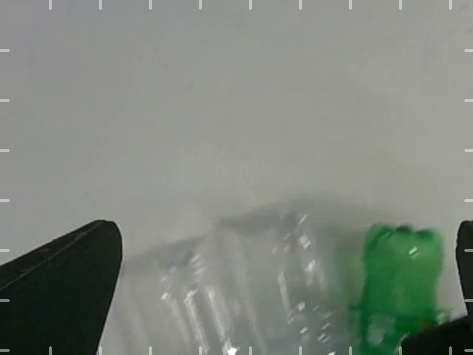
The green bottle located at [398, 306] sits 11 in from the gripper's fingertips.
